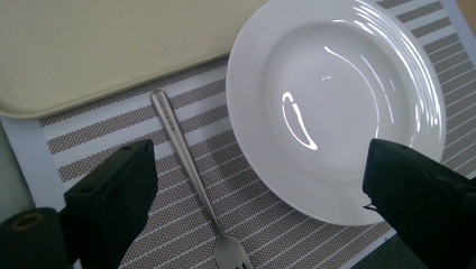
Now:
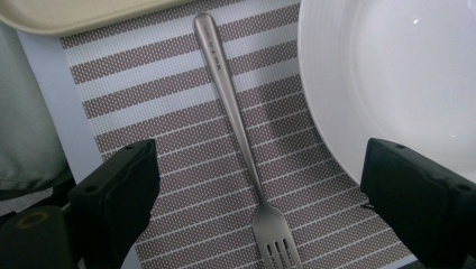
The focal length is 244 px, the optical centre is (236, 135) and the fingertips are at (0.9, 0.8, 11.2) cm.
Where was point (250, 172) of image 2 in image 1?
[207, 210]
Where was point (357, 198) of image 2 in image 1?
[298, 219]
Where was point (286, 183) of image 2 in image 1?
[238, 214]
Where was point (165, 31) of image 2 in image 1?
[128, 106]
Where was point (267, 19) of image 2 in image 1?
[207, 90]
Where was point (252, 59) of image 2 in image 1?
[198, 120]
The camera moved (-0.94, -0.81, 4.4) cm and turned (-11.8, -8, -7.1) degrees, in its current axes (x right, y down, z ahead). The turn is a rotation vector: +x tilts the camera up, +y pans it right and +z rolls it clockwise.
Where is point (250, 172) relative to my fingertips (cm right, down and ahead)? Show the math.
Same point in image 1: (207, 210)
Lens distortion: small
Without the rotation = (207, 210) rotated by (11.8, 8, 7.1) degrees = (236, 155)
Disparity in y = 155 - 172 = -17 px
Pixels from centre = 155 - 135 = 20 px
Depth = (focal length · move down - pixels from centre · move ahead) / disparity = (244 · (-0.81) - 20 · 4.4) / (-17) = (-197.64 - 88) / (-17) = -285.64 / (-17) = 16.8 cm
Right of the camera = (x - centre x) · depth / focal length = (250 - 236) · 16.8 / 244 = 1.0 cm
Down from the camera = (y - centre y) · depth / focal length = (172 - 135) · 16.8 / 244 = 2.5 cm
From the fingertips = (right, down, depth) - fingertips = (1.0, 2.5, 16.8) - (0.9, 0.8, 11.2) = (0.1, 1.7, 5.6) cm
Between the fingers? no
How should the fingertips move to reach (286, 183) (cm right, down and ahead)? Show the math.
Same point in image 1: (238, 214)
Lens distortion: small
Without the rotation = (238, 214) rotated by (11.8, 8, 7.1) degrees = (265, 163)
Disparity in x = 265 - 286 = -21 px
Pixels from centre = 265 - 236 = 29 px
Depth = (focal length · move right - pixels from centre · move ahead) / disparity = (244 · (-0.94) - 29 · 4.4) / (-21) = (-229.36 - 127.6) / (-21) = -356.96 / (-21) = 17.0 cm
Right of the camera = (x - centre x) · depth / focal length = (286 - 236) · 17.0 / 244 = 3.5 cm
Down from the camera = (y - centre y) · depth / focal length = (183 - 135) · 17.0 / 244 = 3.3 cm
From the fingertips = (right, down, depth) - fingertips = (3.5, 3.3, 17.0) - (0.9, 0.8, 11.2) = (2.6, 2.5, 5.8) cm
Between the fingers? no
